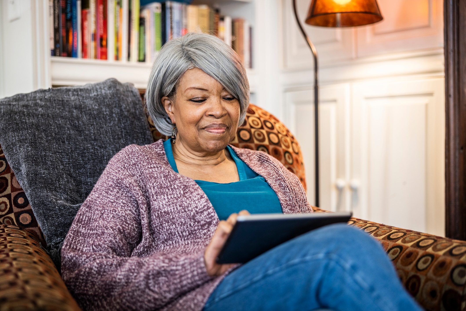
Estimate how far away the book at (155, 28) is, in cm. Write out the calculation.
Edge pixels: (150, 3), (153, 60)
Physical span: about 26.2 cm
Apparent span = sqrt((153 - 150)^2 + (60 - 3)^2) = 57 px
Focal length: about 440 px
Depth = focal length * physical span / apparent span = 440 * 26.2 / 57 = 202.2 cm
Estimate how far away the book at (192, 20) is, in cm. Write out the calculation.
Edge pixels: (191, 5), (193, 31)
Physical span: about 13.0 cm
Apparent span = sqrt((193 - 191)^2 + (31 - 5)^2) = 26 px
Depth = focal length * physical span / apparent span = 440 * 13.0 / 26 = 220.0 cm
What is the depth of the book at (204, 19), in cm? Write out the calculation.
Edge pixels: (204, 4), (204, 33)
Physical span: about 14.0 cm
Apparent span = 33 - 4 = 29 px
Depth = focal length * physical span / apparent span = 440 * 14.0 / 29 = 212.4 cm
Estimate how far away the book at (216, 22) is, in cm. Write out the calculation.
Edge pixels: (216, 8), (216, 36)
Physical span: about 14.1 cm
Apparent span = 36 - 8 = 28 px
Depth = focal length * physical span / apparent span = 440 * 14.1 / 28 = 221.6 cm
